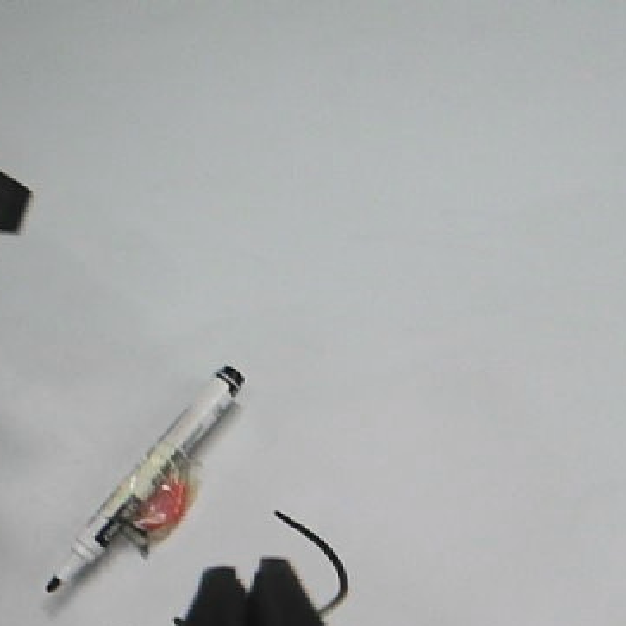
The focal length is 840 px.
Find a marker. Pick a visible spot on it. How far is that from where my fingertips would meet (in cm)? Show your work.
Where the fingertips would meet: at (262, 625), depth ≈ 11.7 cm
Marker: at (209, 406), depth ≈ 41.9 cm
Forward = object depth - fingertip depth = 41.9 - 11.7 = 30.2 cm
Right of the fingertips ≈ -2.4 cm
Down from the fingertips ≈ -2.7 cm
Total distance = sqrt(forward^2 + right^2 + down^2) = sqrt(30.2^2 + (-2.4)^2 + (-2.7)^2) = 30.4 cm
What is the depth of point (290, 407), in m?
0.427
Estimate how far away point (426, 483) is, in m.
0.377
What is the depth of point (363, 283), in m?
0.454
